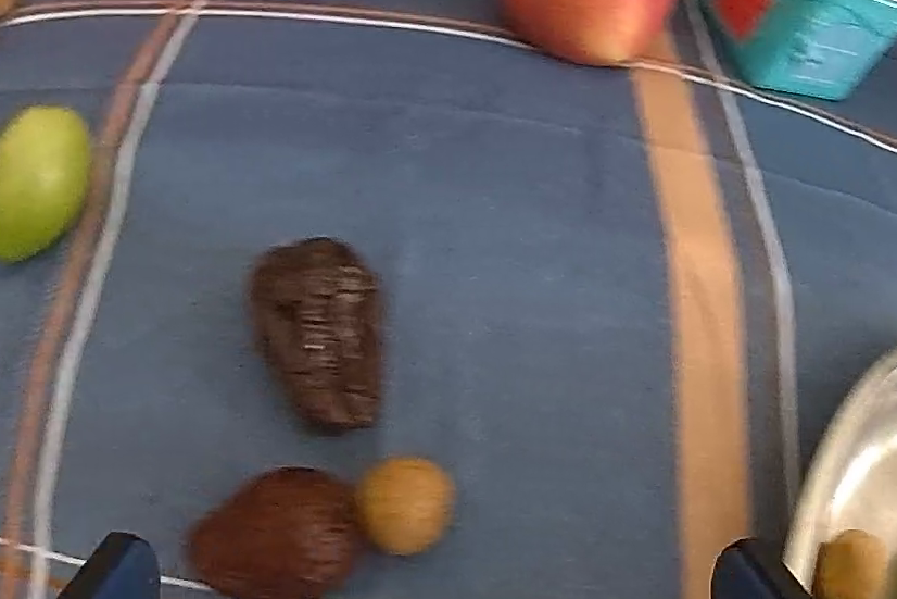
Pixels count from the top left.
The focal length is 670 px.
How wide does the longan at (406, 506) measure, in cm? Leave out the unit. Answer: 2.5
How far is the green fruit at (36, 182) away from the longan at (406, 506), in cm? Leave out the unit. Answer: 15.1
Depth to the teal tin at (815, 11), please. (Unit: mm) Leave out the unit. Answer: 228
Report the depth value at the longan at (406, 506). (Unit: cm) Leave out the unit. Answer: 16.3
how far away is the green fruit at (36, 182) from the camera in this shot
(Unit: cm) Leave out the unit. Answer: 18.1
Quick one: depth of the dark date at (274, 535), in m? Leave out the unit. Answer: 0.152
